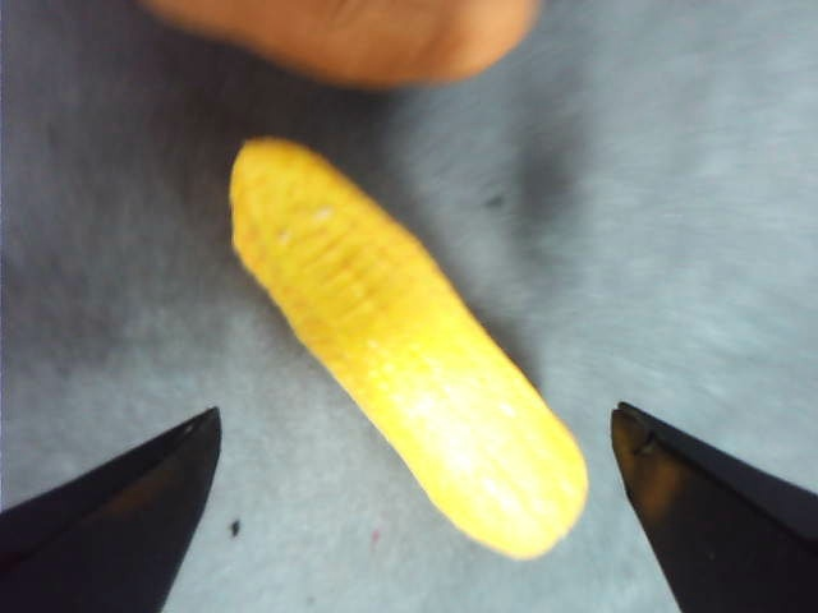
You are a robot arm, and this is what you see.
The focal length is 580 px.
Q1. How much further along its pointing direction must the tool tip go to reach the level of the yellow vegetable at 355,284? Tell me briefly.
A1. Around 1.4 centimeters to go.

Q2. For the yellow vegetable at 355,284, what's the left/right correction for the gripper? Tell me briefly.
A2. From here, 1.5 centimeters to the left.

